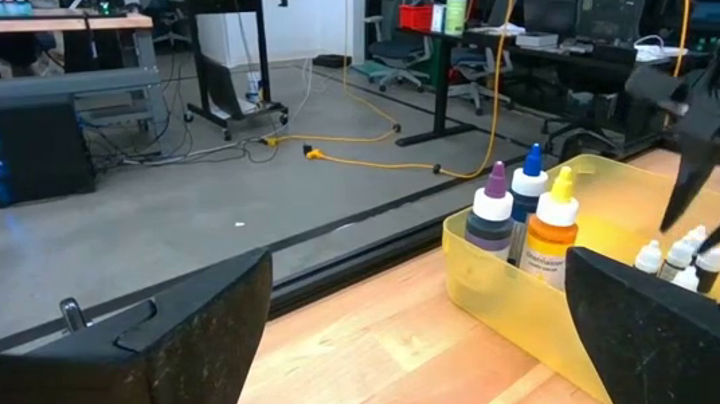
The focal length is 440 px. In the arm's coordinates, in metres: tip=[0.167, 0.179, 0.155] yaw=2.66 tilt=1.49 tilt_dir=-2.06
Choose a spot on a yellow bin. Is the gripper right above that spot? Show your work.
Yellow bin: pixel (621, 193)
Going straight down, the gripper lands: below the picture
Offset right in the picture ≈ 0.253 m
Offset up in the picture ≈ 0.331 m
Picture right, in the arm's axes = (cos(yaw), sin(yaw)) = (cos(2.66), sin(2.66)) = (-0.886, 0.463)
Picture up, in the arm's axes = (-sin(yaw), cos(yaw)) = (-0.463, -0.886)
Move = offset right · picture right + offset up · picture up = 0.253 · (-0.886, 0.463) + 0.331 · (-0.463, -0.886) = (-0.377, -0.176) m
Goal = tip + move = (0.167, 0.179) + (-0.377, -0.176) = (-0.210, 0.003) m
Distance to move = √((-0.377)² + (-0.176)²) = 0.416 m
Lined up (within 0.02 m)? 0.416 ≥ 0.02, so no
